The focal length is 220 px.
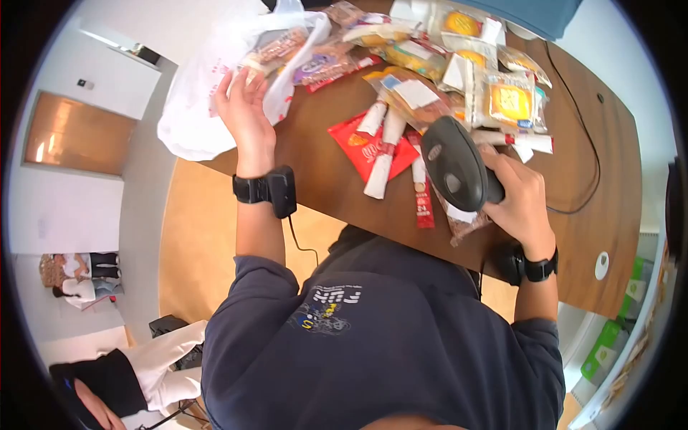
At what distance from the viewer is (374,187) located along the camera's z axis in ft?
1.035

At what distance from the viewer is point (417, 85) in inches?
11.03

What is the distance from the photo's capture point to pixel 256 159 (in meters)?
0.259

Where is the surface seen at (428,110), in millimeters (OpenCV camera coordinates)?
(112, -140, 265)

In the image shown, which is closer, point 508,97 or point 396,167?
point 508,97

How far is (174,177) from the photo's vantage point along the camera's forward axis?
1.346m

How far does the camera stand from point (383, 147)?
1.023 ft

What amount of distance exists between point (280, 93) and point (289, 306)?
1.063 ft

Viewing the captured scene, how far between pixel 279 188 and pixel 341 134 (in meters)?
0.141

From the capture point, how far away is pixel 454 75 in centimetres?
24.5

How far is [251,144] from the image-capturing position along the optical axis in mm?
251

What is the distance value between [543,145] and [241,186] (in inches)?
16.02

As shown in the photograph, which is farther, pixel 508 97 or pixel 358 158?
pixel 358 158

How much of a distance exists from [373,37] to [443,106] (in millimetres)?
185

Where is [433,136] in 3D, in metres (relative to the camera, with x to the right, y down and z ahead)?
(0.089, -0.078, 0.203)

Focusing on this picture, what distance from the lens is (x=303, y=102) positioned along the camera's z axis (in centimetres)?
36.9

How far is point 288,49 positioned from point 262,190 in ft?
0.995

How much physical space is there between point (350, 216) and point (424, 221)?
0.370 feet

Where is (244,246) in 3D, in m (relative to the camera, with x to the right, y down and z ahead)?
(-0.152, 0.052, 0.303)

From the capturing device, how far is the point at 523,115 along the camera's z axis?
0.673ft
